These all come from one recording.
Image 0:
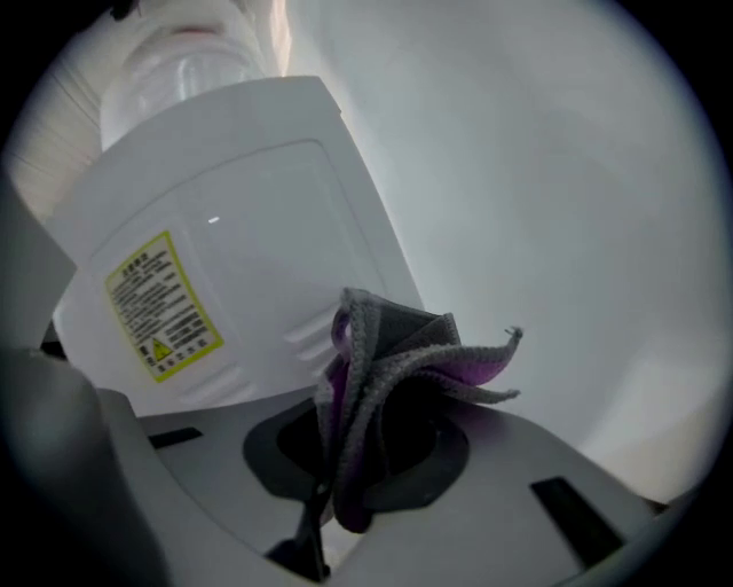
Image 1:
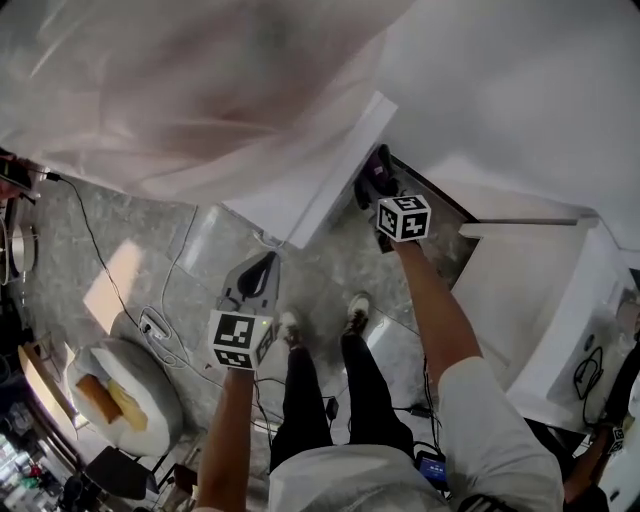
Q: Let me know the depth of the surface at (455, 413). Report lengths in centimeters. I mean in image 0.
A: 5.8 centimeters
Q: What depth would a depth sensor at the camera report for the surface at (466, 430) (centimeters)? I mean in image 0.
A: 4.5 centimeters
